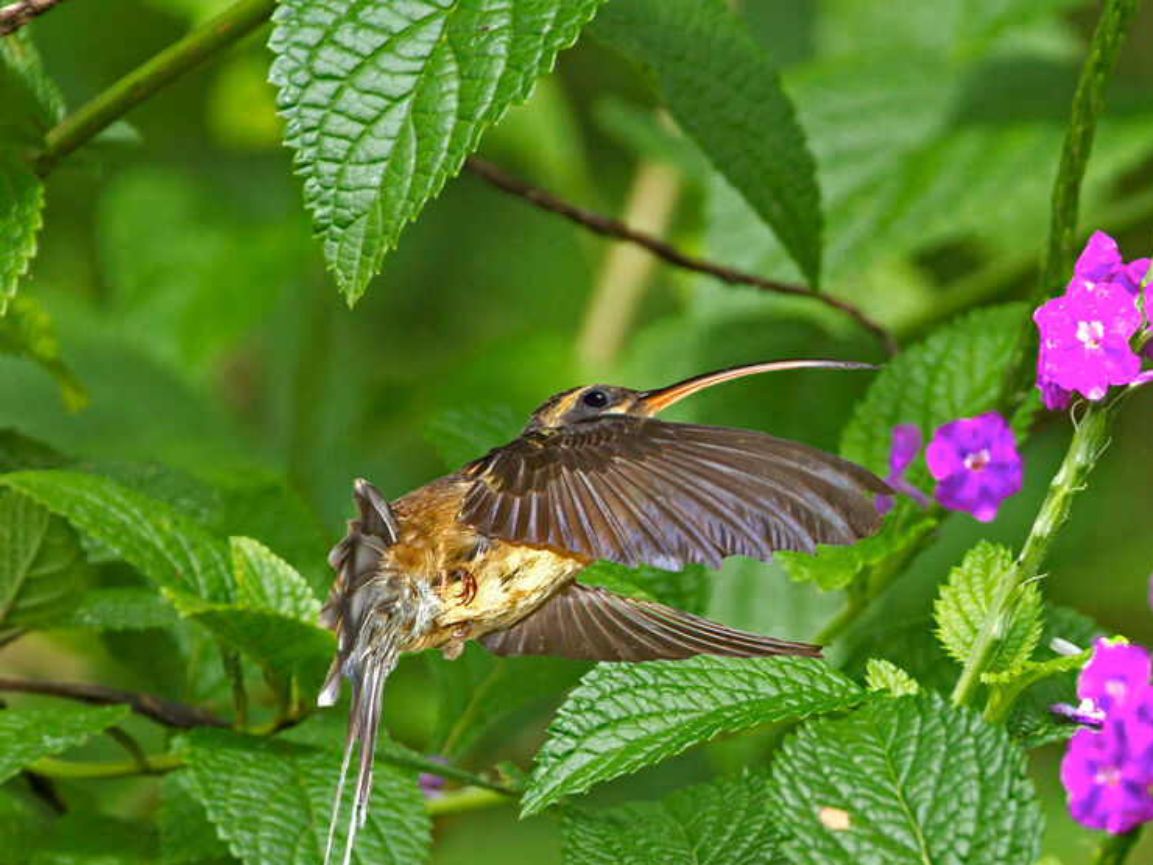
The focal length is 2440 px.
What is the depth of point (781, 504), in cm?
33.7
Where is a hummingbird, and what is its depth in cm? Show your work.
Position in the image: (566, 527)
Edge pixels: (321, 689), (871, 368)
Size in the image = sqrt((871 - 321)^2 + (689 - 368)^2) = 637 px
True size: about 9.0 cm
Depth = focal length * true size / size in the image = 2440 * 9.0 / 637 = 34.5 cm
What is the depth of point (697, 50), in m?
0.376
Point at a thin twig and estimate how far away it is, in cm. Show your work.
Position in the image: (667, 250)
Edge pixels: (466, 170), (898, 345)
Size in the image = sqrt((898 - 466)^2 + (345 - 170)^2) = 466 px
True size: about 7.8 cm
Depth = focal length * true size / size in the image = 2440 * 7.8 / 466 = 40.8 cm
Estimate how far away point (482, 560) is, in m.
0.362
